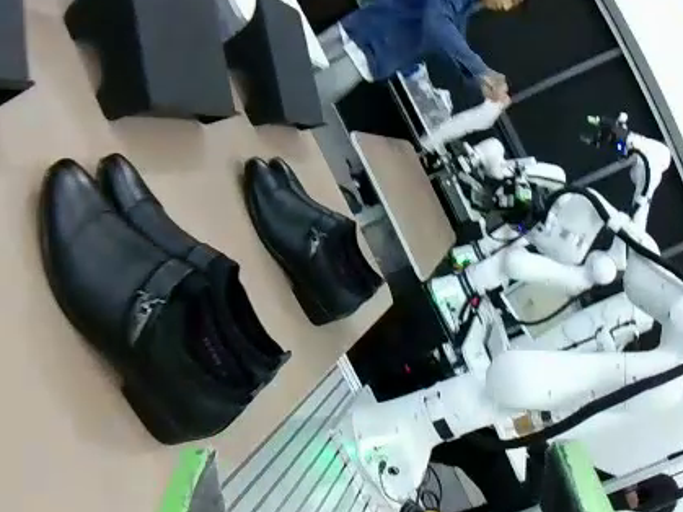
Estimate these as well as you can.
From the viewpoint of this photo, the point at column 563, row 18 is 4145 mm away.
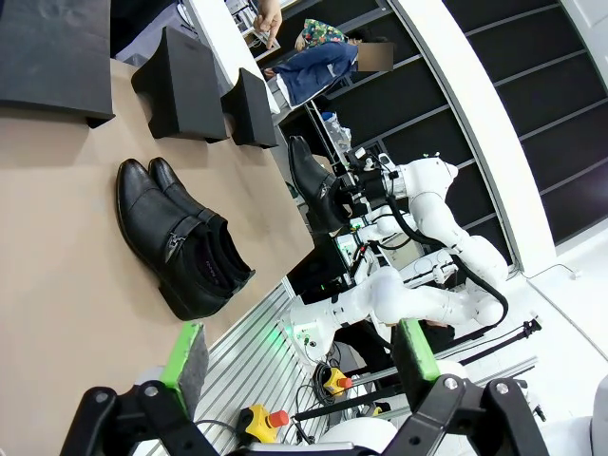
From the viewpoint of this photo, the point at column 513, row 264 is 4267 mm away.
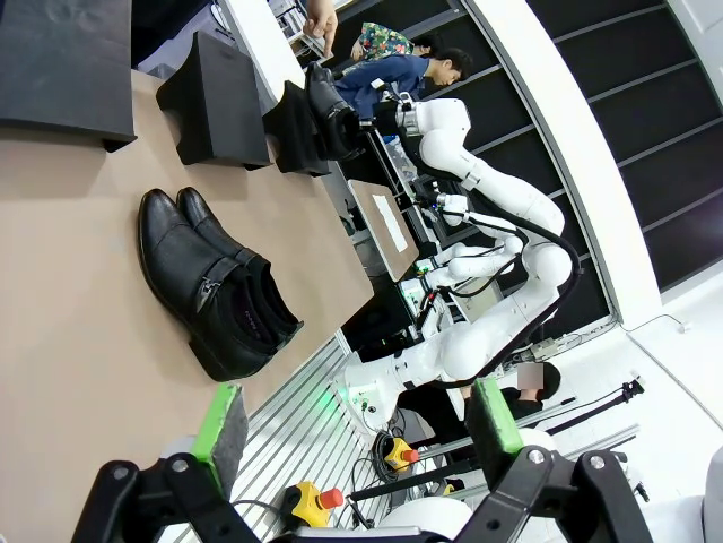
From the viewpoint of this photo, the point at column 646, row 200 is 3768 mm away.
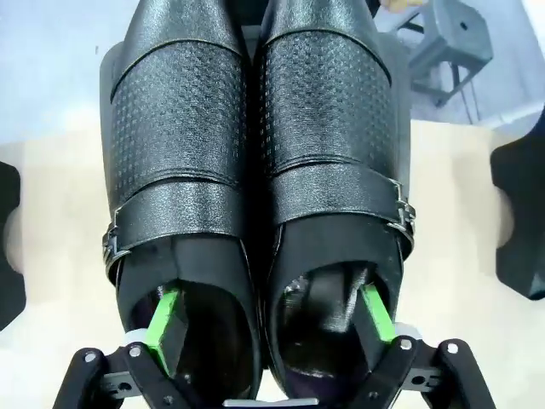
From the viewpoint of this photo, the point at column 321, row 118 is 128 mm away.
